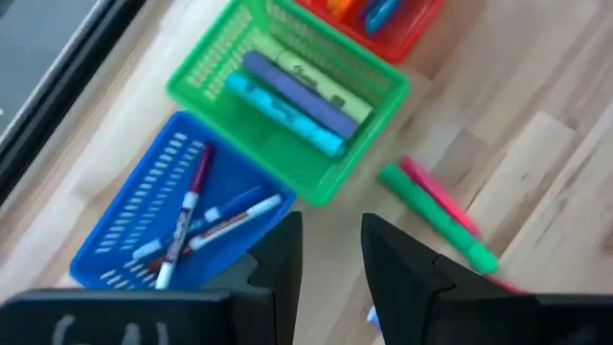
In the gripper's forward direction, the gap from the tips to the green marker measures 130 mm.
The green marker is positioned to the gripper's right.
